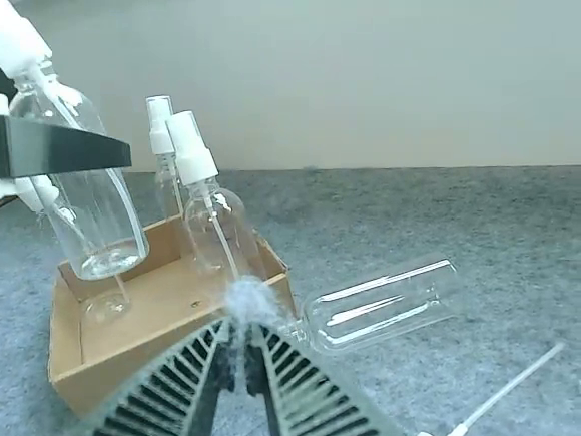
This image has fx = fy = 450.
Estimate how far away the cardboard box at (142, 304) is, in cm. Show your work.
Actual size ≈ 12.8 cm
Opposite edges: (50, 349), (201, 277)
Size in pixels = √((201 − 50)² + (349 − 277)²) = 167 px
Depth = focal length × actual size ÷ size in pixels = 450 × 12.8 ÷ 167 = 34.5 cm
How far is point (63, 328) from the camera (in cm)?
32.4
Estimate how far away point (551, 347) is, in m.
0.25
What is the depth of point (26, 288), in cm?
44.3
